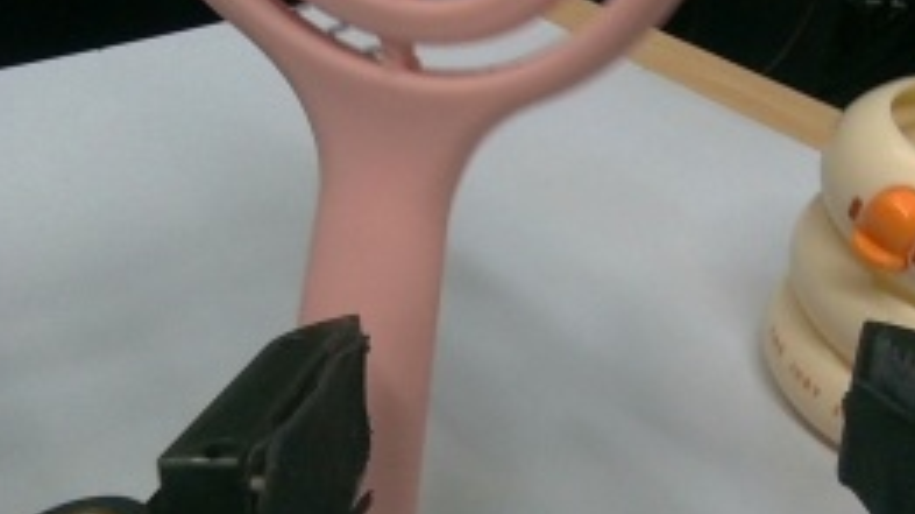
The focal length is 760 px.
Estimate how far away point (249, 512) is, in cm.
6.6
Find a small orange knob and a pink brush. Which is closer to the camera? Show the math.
Small orange knob: pixel (892, 218), depth ≈ 19.4 cm
Pink brush: pixel (403, 113), depth ≈ 11.3 cm
Compare the depths: 11.3 < 19.4
Answer: pink brush
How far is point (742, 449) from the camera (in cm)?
24.7
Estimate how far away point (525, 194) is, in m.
0.351
